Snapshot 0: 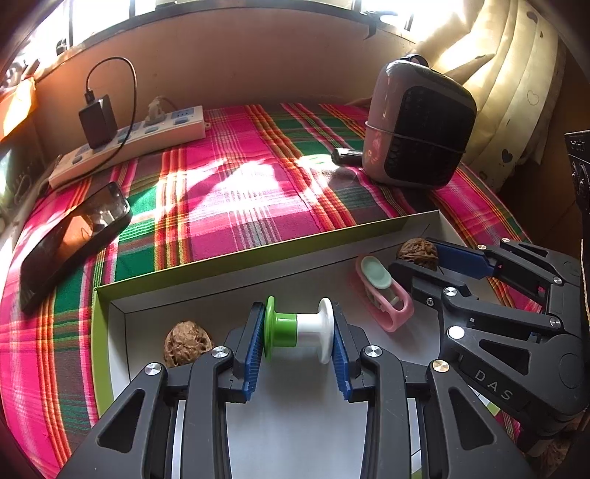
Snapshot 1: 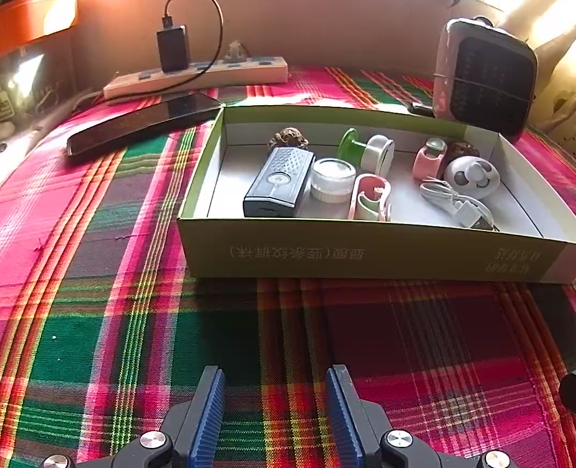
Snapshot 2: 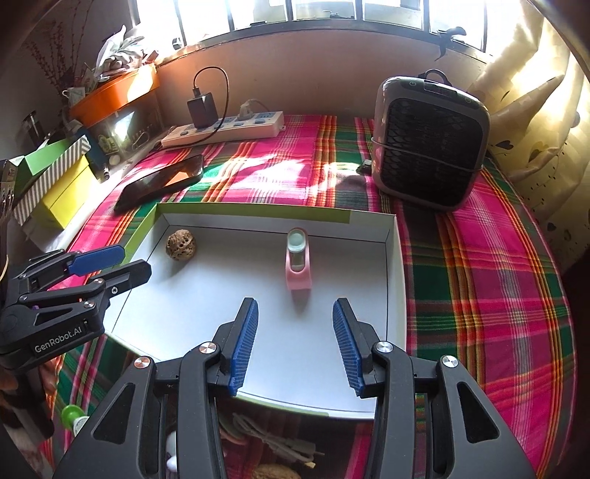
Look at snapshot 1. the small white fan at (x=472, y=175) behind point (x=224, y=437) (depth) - 4 inches.
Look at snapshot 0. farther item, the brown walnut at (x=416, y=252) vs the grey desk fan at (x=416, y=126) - The grey desk fan.
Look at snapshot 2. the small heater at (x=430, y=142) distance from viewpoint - 6 inches.
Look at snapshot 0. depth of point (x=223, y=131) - 10 inches.
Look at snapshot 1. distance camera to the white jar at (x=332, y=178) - 8 inches.
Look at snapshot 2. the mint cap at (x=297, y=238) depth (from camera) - 7 inches.
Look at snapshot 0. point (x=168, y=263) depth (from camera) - 6 inches.
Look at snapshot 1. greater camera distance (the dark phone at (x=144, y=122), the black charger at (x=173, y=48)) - The black charger.
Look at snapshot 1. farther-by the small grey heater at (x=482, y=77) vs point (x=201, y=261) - 5 inches.
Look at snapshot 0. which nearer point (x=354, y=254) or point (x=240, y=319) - Point (x=240, y=319).
